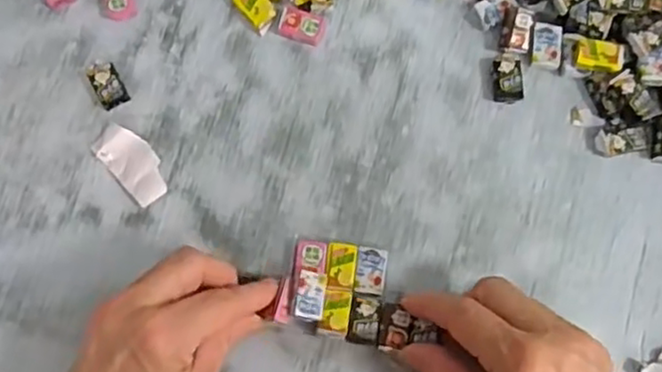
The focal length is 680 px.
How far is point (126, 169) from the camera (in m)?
0.40
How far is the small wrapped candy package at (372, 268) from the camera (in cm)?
38.8
